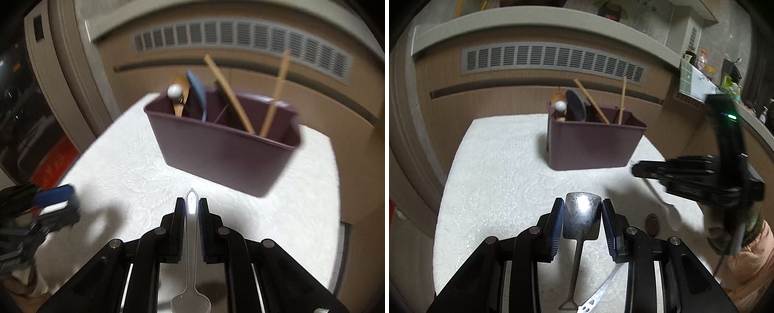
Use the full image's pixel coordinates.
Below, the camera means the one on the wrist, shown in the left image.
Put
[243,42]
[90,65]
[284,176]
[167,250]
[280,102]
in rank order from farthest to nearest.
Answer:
[90,65]
[243,42]
[284,176]
[280,102]
[167,250]

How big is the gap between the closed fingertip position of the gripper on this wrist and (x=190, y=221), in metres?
0.02

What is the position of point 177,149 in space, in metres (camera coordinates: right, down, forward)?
(-0.019, -0.019, 0.196)

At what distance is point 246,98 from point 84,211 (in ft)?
1.02

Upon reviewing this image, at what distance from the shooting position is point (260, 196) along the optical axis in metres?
0.19

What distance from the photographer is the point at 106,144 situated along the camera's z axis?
304 millimetres

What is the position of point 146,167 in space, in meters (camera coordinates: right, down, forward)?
(-0.078, 0.007, 0.249)

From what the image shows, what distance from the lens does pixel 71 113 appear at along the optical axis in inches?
17.75

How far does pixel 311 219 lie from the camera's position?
0.504 feet

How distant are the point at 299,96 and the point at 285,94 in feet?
0.12

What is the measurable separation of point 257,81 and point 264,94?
0.04 m

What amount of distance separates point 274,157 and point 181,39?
0.35 metres

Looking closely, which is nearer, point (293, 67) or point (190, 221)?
point (190, 221)

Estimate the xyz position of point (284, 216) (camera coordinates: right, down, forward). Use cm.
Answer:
(12.8, 7.4, 16.7)

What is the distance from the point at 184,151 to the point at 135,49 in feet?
1.33

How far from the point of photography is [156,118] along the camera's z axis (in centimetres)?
16.7

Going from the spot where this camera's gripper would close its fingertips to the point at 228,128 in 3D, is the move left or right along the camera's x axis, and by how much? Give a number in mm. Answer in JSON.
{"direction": "right", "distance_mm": 32}

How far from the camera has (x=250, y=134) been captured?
123mm

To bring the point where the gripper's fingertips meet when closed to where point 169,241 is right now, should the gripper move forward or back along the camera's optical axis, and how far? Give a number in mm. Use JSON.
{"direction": "back", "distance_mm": 57}

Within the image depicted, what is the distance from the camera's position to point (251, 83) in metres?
0.30

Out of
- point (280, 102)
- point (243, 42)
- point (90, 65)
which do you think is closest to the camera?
point (280, 102)

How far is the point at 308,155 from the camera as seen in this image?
226mm

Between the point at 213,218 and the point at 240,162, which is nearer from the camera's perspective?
the point at 213,218

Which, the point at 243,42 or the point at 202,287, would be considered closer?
the point at 202,287

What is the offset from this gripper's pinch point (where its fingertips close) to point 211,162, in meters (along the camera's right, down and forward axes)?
(0.023, -0.037, 0.054)

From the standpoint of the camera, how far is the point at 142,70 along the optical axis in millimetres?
395

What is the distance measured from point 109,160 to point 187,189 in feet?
0.58
